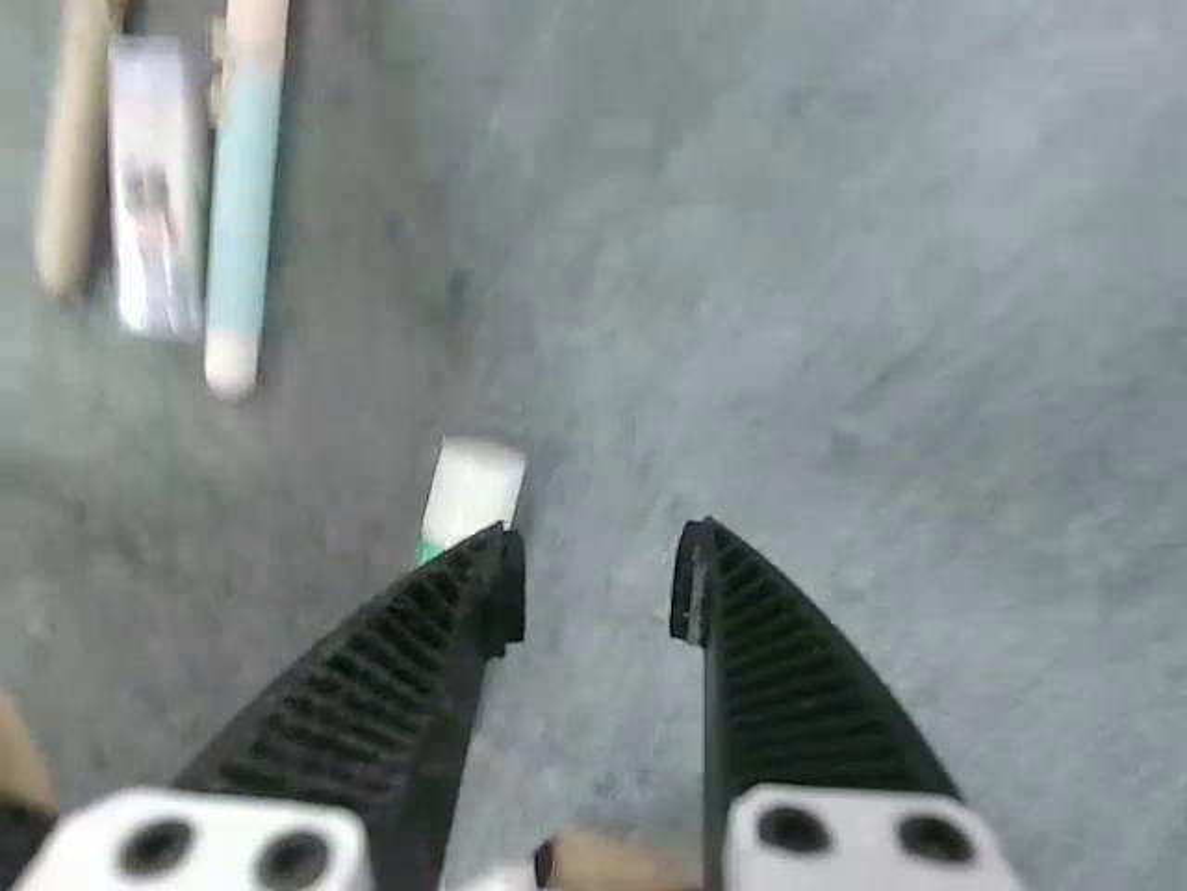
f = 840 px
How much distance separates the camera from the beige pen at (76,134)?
0.174 m.
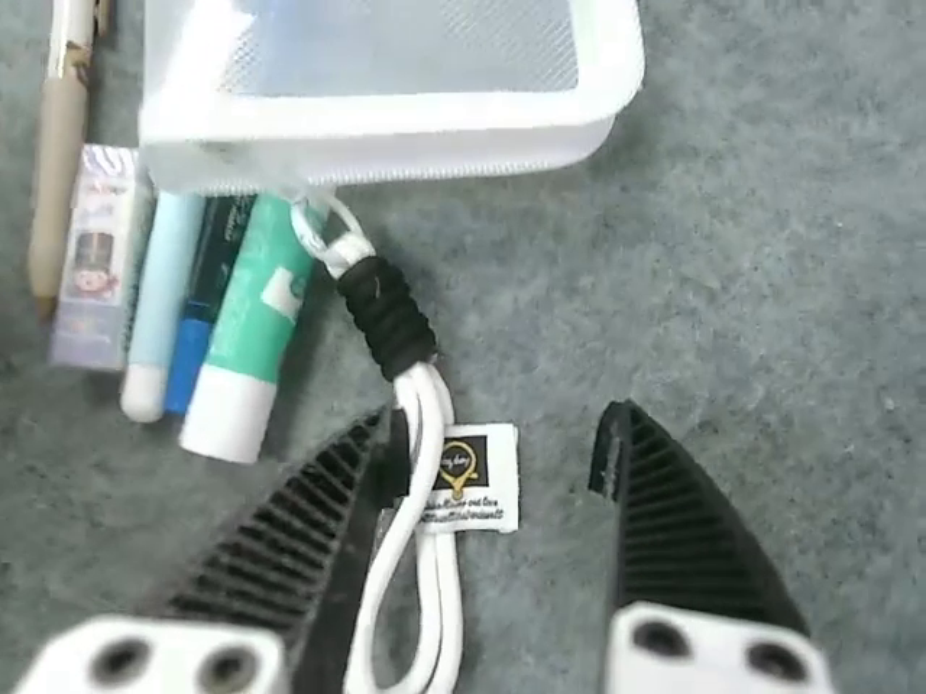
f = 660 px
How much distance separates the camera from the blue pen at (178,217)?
0.170 m.
